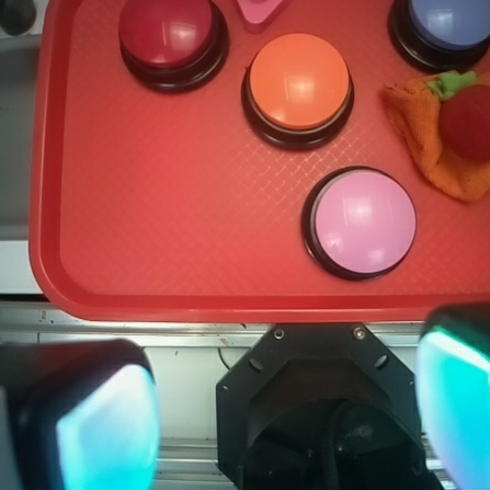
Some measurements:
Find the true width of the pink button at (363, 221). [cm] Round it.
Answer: Around 8 cm
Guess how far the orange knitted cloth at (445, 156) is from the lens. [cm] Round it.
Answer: Around 27 cm
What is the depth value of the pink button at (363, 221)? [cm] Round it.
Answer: Around 26 cm
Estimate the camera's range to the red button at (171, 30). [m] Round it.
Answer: Around 0.26 m
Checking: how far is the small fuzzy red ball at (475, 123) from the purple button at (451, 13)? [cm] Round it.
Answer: Around 10 cm
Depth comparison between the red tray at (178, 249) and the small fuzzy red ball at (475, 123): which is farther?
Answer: The red tray
